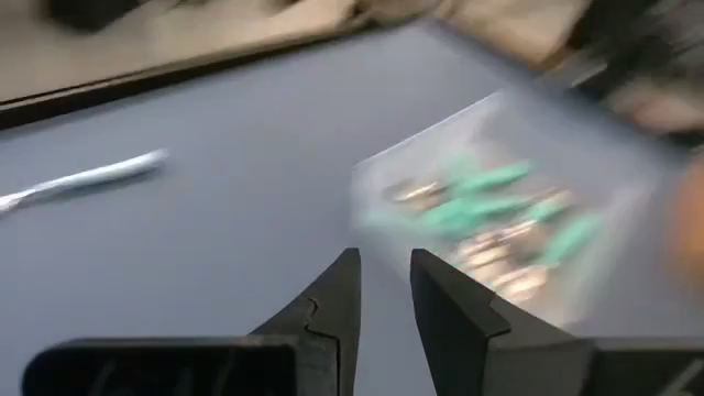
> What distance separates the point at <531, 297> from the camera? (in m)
Roughly 0.326 metres.
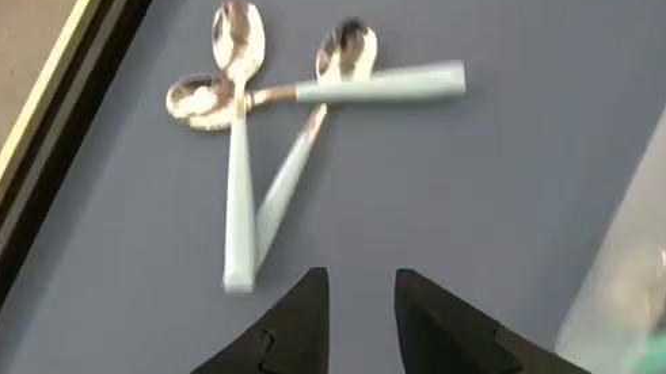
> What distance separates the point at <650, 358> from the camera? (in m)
Roughly 0.203 metres.
